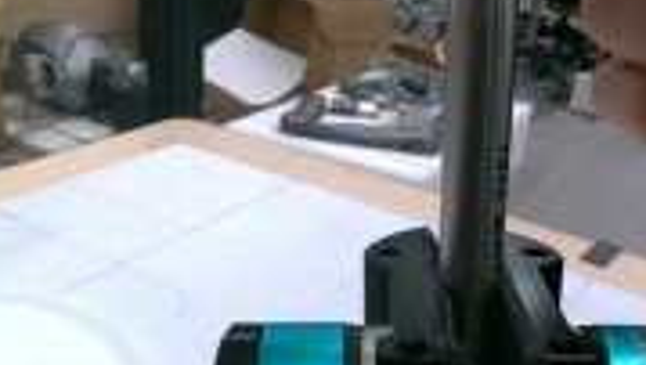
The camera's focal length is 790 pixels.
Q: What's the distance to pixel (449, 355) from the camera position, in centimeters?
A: about 8.2 centimeters
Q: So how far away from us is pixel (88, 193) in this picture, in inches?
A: about 23.9 inches
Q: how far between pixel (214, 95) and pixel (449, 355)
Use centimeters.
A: about 265.6 centimeters
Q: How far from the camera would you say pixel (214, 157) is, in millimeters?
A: about 699 millimeters
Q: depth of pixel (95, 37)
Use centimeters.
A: about 272.5 centimeters
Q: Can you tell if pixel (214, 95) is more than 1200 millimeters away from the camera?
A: yes
